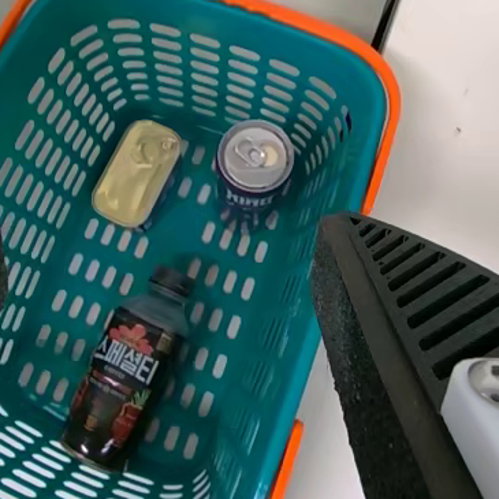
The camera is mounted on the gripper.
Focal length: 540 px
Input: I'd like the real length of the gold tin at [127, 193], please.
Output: 102 mm
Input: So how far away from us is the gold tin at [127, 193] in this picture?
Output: 484 mm
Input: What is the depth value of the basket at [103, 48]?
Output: 456 mm
